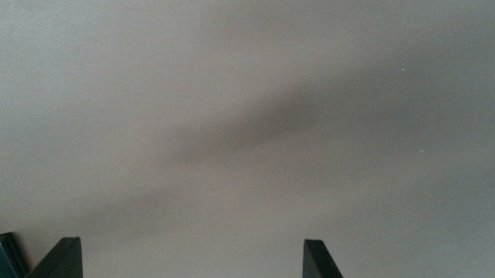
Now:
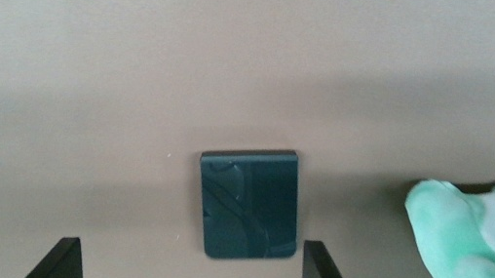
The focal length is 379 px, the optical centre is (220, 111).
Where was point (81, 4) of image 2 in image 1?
out of view
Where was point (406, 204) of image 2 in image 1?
out of view
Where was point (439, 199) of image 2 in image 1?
out of view
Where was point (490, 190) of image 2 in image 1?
out of view
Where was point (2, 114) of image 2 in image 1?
[224, 80]
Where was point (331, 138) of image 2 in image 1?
out of view
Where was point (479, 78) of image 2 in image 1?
out of view
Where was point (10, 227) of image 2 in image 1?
[251, 193]
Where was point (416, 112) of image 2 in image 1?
out of view
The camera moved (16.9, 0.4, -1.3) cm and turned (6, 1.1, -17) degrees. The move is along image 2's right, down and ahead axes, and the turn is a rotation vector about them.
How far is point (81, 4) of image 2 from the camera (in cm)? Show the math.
Same point in image 1: out of view, so can't triangulate
Depth by eye ≈ 27.2 cm
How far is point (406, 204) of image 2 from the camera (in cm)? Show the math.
Same point in image 1: out of view, so can't triangulate
Depth by eye ≈ 28.5 cm
